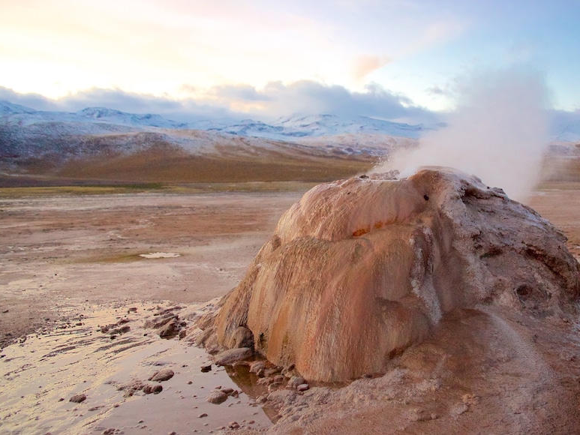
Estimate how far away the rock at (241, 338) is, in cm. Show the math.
Edges: (230, 342), (254, 342)
Physical size ≈ 27.1 cm
Size in the image = 254 − 230 = 24 px
Focal length ≈ 490 px
Depth = focal length × physical size / size in the image = 490 × 27.1 / 24 = 553.3 cm
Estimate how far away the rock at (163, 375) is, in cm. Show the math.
Edges: (148, 378), (174, 372)
Physical size ≈ 28.4 cm
Size in the image = √((174 − 148)² + (378 − 372)²) = 27 px
Depth = focal length × physical size / size in the image = 490 × 28.4 / 27 = 515.4 cm
